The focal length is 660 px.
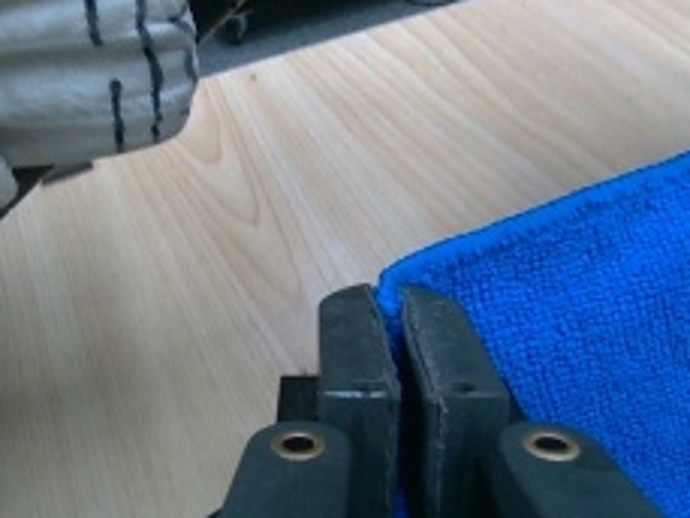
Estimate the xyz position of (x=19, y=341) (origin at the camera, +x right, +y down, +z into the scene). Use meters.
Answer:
(-0.104, 0.027, 0.204)

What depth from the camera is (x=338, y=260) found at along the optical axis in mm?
225

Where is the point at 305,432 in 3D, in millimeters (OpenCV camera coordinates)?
(-4, 19, 72)

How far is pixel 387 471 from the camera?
0.08 metres

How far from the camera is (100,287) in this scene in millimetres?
219

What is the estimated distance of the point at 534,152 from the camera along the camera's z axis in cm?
26.0

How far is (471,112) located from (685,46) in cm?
11.3

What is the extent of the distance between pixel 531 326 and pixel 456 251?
0.067 feet

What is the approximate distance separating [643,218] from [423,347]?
0.07m

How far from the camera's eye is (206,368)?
0.641 feet

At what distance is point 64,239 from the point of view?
0.24 meters

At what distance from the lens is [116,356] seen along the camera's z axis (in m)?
0.20

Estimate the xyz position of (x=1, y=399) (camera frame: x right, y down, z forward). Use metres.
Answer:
(-0.103, 0.042, 0.190)

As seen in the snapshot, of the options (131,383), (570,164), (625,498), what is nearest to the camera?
(625,498)

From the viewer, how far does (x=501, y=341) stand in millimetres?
122

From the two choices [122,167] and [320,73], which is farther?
[320,73]

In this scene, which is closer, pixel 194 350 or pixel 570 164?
pixel 194 350

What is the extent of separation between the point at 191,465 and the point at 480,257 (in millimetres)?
100

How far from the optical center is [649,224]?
0.14 meters

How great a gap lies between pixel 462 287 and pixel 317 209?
0.409 ft

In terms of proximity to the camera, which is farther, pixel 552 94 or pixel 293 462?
pixel 552 94

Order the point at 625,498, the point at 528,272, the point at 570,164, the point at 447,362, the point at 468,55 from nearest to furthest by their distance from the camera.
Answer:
1. the point at 625,498
2. the point at 447,362
3. the point at 528,272
4. the point at 570,164
5. the point at 468,55

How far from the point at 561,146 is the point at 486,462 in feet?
0.70
